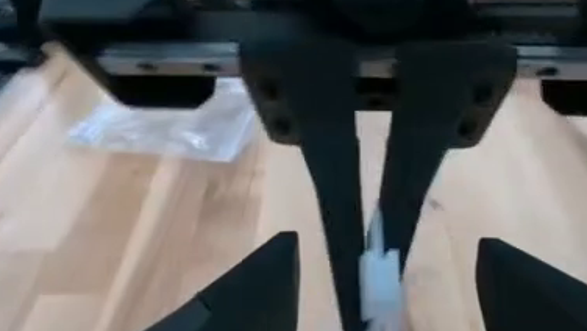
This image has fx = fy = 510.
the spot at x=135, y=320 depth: 31.2 centimetres
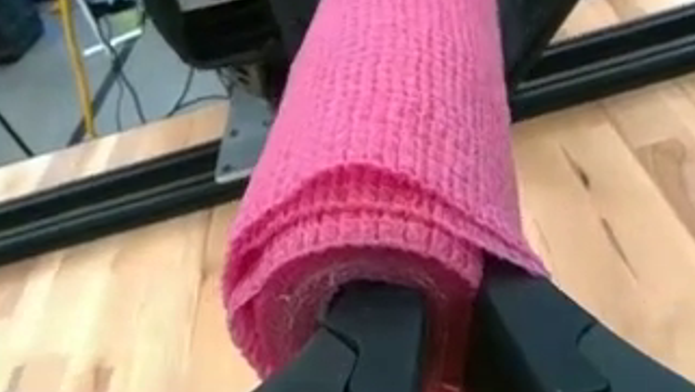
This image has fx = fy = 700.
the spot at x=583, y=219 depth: 43.6 centimetres
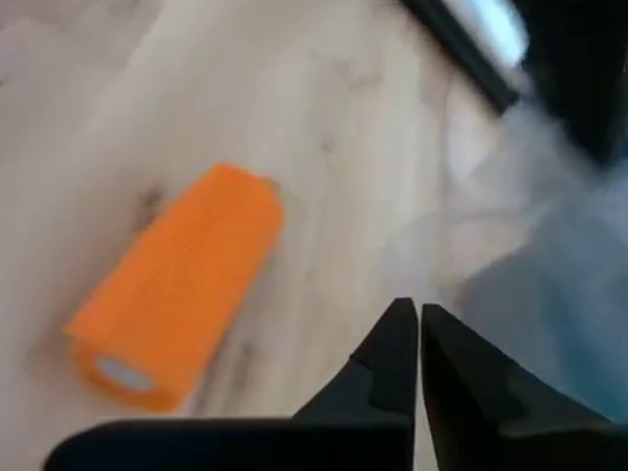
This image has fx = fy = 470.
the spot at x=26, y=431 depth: 17.2 centimetres
